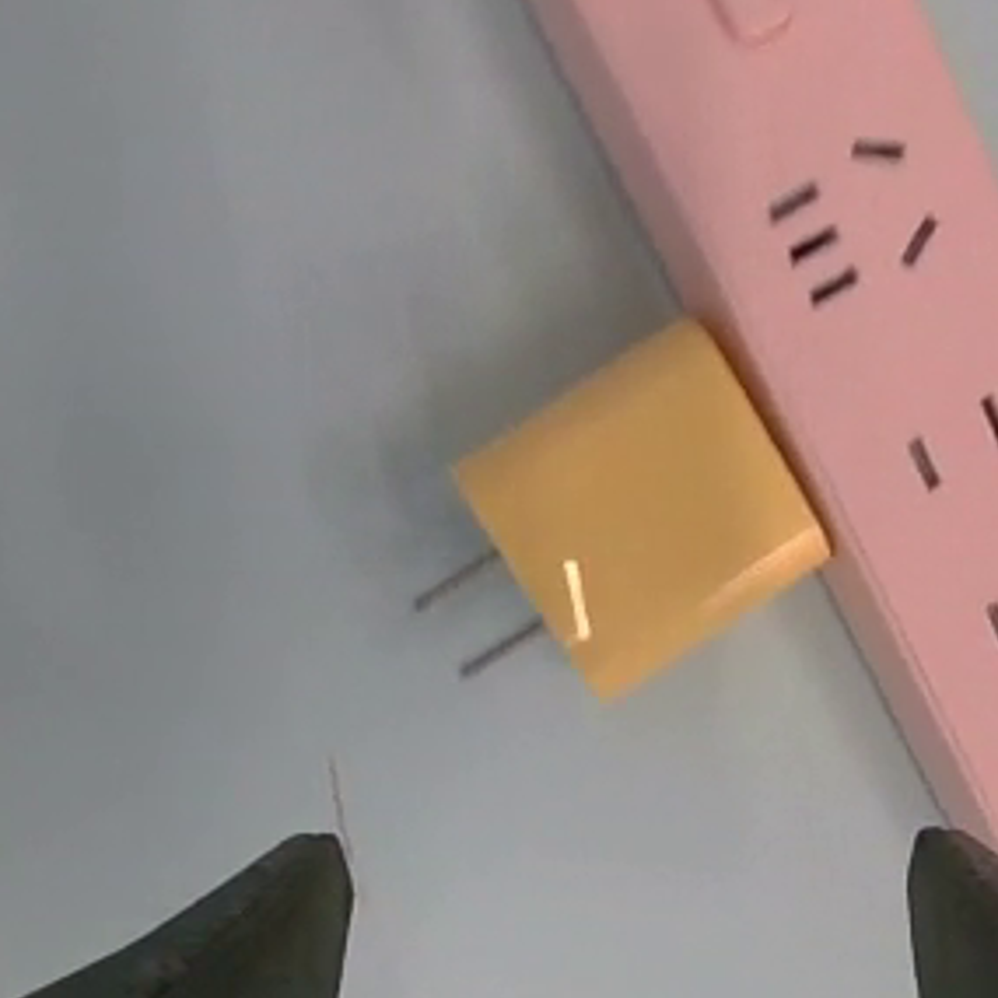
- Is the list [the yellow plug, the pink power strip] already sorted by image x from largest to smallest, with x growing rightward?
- No
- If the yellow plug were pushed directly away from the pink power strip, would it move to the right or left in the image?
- Left
